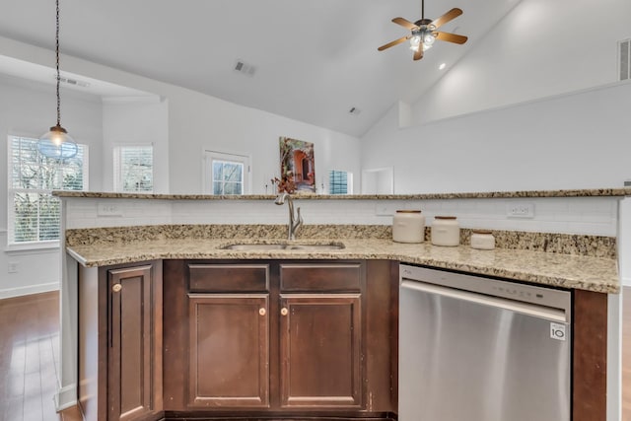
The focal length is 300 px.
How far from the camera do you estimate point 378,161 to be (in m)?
6.78

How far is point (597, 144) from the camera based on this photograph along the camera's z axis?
14.0 feet

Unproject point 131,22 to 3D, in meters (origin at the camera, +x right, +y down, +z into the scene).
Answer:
(-1.94, -1.98, 3.15)

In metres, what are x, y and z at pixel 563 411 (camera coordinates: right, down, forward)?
(0.81, 0.66, 0.98)

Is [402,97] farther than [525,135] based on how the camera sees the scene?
Yes

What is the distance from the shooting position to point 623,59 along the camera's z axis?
4.25 m

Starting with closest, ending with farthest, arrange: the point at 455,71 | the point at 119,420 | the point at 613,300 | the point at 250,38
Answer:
the point at 613,300 < the point at 119,420 < the point at 250,38 < the point at 455,71

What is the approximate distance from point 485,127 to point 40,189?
693 cm

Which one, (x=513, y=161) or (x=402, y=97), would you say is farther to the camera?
(x=402, y=97)

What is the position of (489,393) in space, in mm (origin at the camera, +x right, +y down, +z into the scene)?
(658, 693, 1131)

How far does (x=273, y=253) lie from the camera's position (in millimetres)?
1431

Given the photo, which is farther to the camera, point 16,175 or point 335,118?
point 335,118

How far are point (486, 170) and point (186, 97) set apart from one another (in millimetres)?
5033

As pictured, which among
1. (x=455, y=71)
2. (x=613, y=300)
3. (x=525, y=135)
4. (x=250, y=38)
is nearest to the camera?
(x=613, y=300)

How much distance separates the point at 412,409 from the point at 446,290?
0.58m

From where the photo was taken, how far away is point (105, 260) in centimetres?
127

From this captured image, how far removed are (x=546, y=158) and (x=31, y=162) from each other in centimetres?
745

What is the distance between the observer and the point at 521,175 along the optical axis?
4938 millimetres

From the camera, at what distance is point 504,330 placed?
1.08 meters

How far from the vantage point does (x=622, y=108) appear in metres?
4.10

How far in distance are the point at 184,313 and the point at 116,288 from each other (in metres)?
0.32

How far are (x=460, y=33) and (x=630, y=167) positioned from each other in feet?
10.6

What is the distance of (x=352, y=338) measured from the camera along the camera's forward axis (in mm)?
1446
